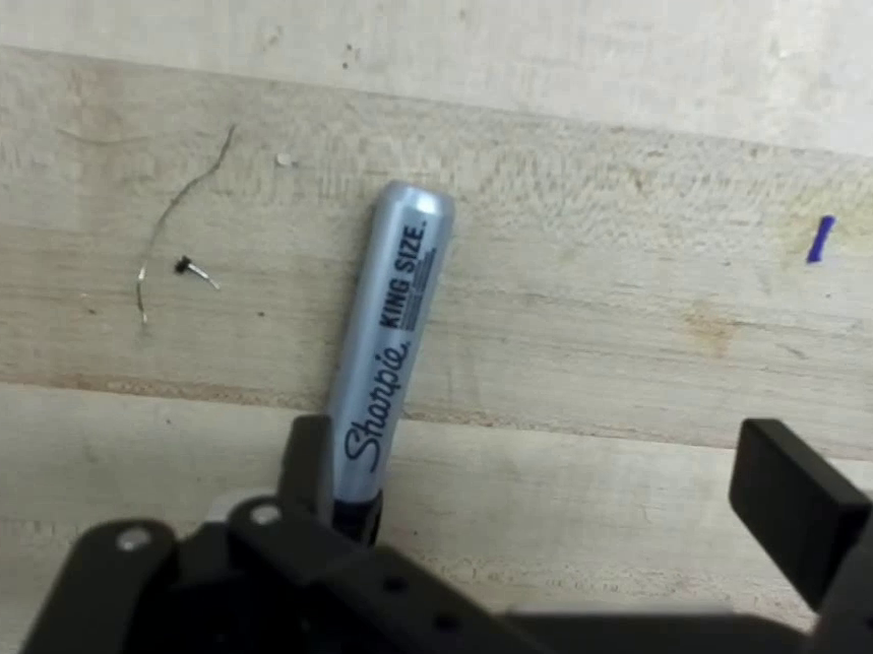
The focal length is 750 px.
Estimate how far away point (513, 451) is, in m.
0.23
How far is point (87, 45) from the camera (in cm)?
19.0
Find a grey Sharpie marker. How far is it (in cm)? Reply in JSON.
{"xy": [416, 211], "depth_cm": 19.0}
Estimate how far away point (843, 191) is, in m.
0.21
